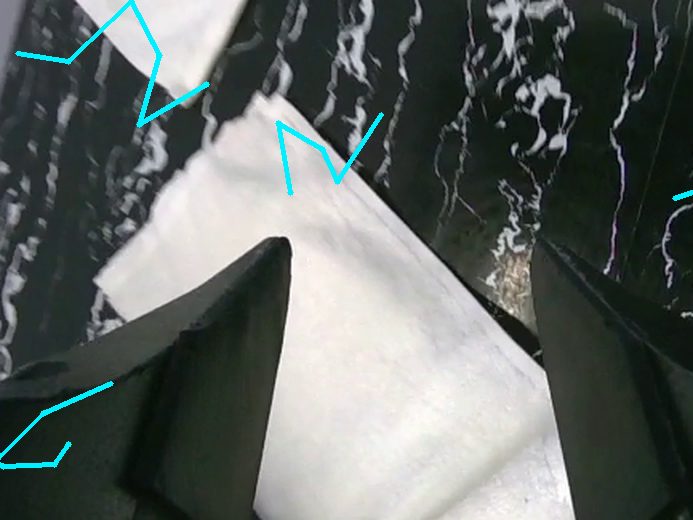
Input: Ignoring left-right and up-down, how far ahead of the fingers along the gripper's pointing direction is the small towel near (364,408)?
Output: 4.4 centimetres
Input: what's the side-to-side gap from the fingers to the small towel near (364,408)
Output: Left by 2.7 centimetres
